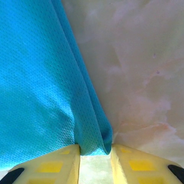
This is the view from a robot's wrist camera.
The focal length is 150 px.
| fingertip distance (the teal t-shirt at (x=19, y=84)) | 6 cm |
